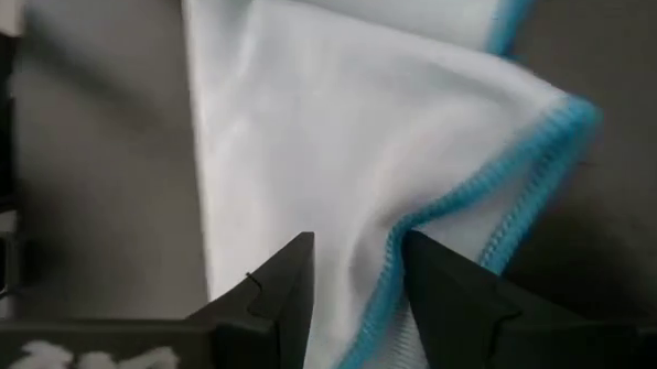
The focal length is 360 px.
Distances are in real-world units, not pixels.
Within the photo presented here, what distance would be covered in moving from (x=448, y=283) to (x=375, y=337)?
5.2 cm

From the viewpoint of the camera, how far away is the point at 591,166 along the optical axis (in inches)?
3.75

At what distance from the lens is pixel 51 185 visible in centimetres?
24.9

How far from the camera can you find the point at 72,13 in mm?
276

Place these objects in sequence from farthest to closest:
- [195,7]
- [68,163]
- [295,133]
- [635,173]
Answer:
[68,163]
[195,7]
[295,133]
[635,173]

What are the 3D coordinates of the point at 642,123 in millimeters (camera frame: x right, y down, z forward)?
(80, -15, 91)

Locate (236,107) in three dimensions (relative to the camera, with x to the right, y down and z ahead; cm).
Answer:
(-4.2, -3.6, 16.3)

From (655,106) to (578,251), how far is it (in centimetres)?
4.1

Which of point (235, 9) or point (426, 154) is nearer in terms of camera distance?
point (426, 154)

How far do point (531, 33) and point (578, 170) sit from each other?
4.4cm

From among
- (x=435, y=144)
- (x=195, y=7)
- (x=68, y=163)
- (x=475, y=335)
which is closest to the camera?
(x=475, y=335)

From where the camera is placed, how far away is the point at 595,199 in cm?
9.3

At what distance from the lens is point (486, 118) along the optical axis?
0.360 feet

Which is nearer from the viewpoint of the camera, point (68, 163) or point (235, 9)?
point (235, 9)

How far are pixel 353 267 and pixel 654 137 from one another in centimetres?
9.0

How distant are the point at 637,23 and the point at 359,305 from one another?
0.370ft

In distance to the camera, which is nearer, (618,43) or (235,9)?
(618,43)

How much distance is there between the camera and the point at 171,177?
18.4 cm

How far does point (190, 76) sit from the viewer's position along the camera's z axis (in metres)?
0.190

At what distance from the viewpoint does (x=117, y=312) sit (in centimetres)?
18.9

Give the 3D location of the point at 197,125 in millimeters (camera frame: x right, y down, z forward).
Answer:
(-65, -30, 177)

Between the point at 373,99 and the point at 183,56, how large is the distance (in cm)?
12.4

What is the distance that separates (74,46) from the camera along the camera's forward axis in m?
0.265
